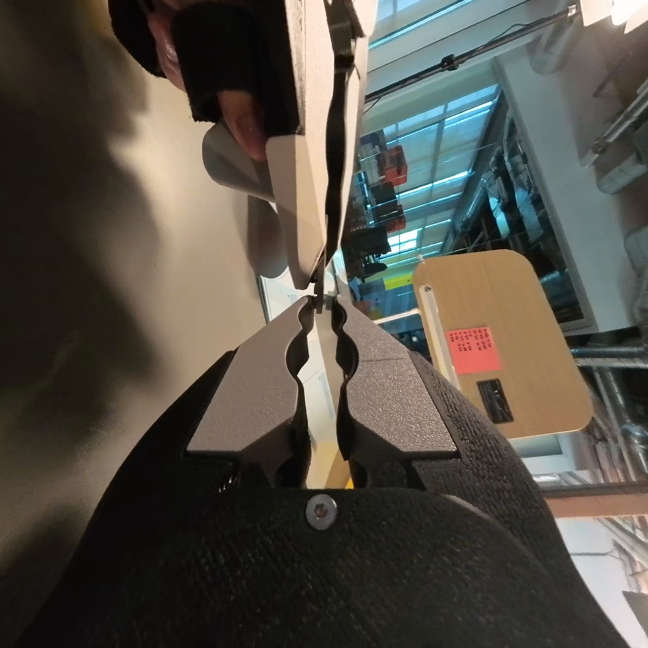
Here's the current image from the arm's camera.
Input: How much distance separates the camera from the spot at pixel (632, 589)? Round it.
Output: 341 cm
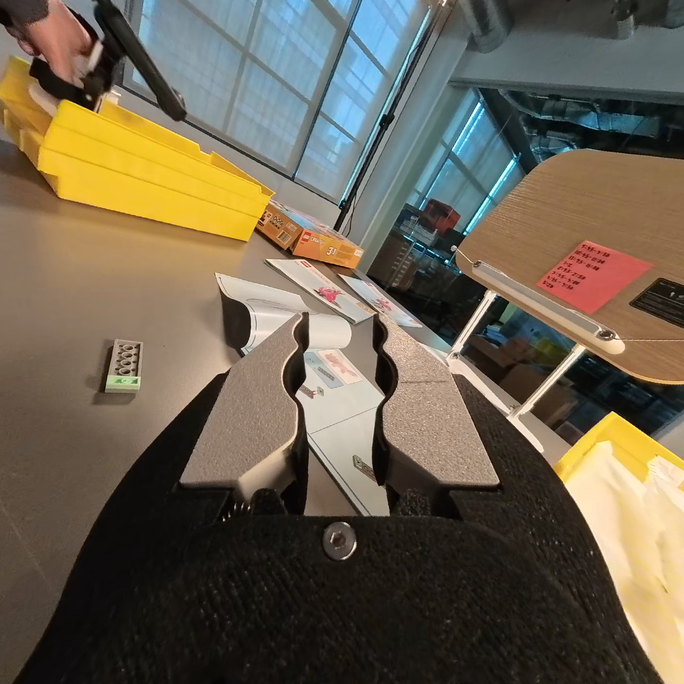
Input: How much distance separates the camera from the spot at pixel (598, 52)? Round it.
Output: 219 cm
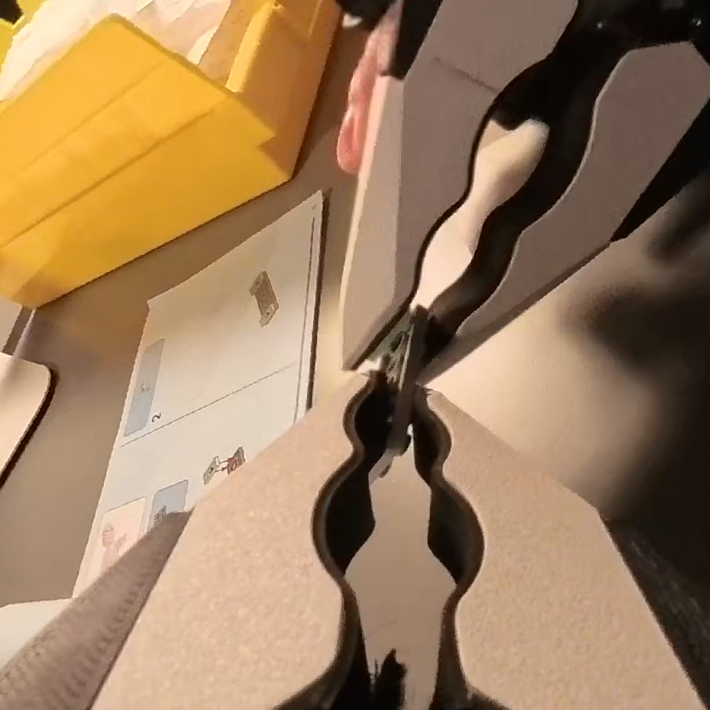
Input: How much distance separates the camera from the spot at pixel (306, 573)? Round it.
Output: 8 cm
